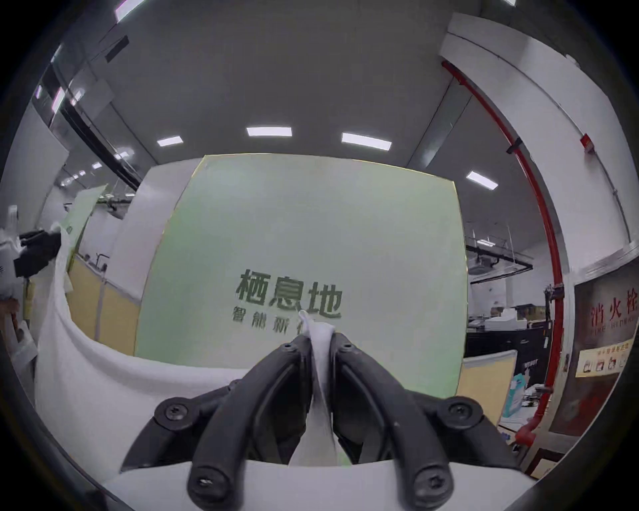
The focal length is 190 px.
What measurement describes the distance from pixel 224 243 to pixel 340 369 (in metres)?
0.595

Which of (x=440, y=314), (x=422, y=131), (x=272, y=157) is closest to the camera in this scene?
(x=440, y=314)

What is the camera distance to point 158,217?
0.627m

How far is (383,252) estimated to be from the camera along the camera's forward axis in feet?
1.814

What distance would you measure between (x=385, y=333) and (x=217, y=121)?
4912mm

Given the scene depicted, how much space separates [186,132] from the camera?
3272mm

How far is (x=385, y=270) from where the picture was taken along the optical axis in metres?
0.534

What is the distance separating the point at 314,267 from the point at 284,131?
4.281m

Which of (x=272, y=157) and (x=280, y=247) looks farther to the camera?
(x=272, y=157)

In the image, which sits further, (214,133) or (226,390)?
(214,133)

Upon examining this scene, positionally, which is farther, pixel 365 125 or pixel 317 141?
pixel 317 141

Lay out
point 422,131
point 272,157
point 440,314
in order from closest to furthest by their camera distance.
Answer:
point 440,314 < point 272,157 < point 422,131

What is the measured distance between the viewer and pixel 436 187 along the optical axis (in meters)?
0.634

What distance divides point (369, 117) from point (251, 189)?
3.803m

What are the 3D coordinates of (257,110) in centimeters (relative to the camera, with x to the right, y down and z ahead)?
(-128.4, -301.2, 304.0)

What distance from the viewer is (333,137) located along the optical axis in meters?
3.778

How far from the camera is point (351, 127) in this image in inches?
135.57

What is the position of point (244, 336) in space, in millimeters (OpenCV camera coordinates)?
(-210, 226, 475)

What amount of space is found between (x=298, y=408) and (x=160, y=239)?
32.37 inches

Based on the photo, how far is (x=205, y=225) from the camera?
23.37 inches

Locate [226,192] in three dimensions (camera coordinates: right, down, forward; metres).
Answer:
(-0.353, -0.243, 0.640)

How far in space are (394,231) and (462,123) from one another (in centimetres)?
360.9

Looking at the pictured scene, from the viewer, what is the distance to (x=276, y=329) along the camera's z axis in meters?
0.484
